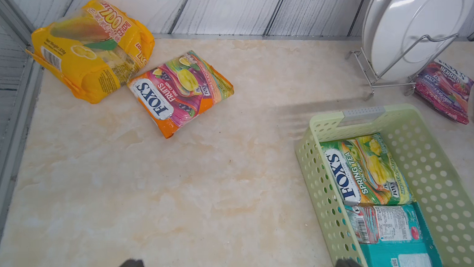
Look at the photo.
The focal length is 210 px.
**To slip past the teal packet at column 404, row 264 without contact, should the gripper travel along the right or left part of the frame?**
Left.

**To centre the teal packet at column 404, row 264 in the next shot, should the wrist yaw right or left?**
Right.

